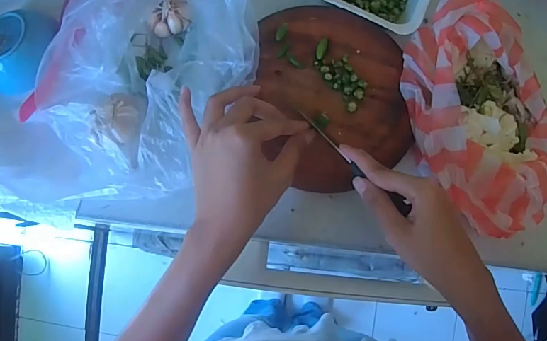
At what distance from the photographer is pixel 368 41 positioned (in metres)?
0.418

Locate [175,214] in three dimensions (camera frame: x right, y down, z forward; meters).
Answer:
(-0.094, 0.041, 0.410)

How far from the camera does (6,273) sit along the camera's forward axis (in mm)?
1184

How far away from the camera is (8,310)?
115.9 cm

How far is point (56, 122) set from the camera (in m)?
0.393

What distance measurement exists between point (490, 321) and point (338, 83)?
9.84 inches

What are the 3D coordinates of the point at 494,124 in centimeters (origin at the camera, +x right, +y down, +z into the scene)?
(21.4, -5.1, 38.8)

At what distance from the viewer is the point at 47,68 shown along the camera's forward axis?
0.398 metres

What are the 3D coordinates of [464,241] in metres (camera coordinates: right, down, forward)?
(0.152, 0.052, 0.320)

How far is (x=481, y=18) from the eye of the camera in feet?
1.285

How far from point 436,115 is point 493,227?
4.77 inches

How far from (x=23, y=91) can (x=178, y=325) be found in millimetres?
288

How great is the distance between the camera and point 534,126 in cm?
40.0

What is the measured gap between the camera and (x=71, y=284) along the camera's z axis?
4.276ft

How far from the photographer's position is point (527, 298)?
132.9 centimetres

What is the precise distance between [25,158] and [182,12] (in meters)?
0.215

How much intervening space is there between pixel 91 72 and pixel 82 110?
4.3 centimetres
